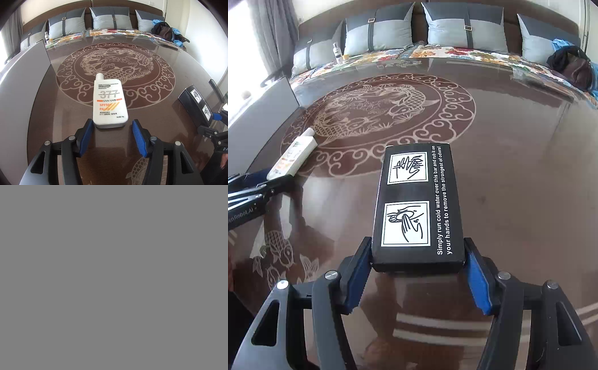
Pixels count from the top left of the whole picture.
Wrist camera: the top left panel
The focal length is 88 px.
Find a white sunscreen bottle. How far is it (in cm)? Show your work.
Pixel: (109, 102)
Edges: (92, 100), (125, 101)
Size in the image = √((125 - 92)² + (101 - 100)²) = 33 px
Physical size ≈ 4.9 cm
Depth = focal length · physical size / size in the image = 88 · 4.9 / 33 = 13.1 cm
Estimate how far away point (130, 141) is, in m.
0.11
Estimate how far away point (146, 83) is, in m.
0.18
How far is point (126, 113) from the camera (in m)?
0.12
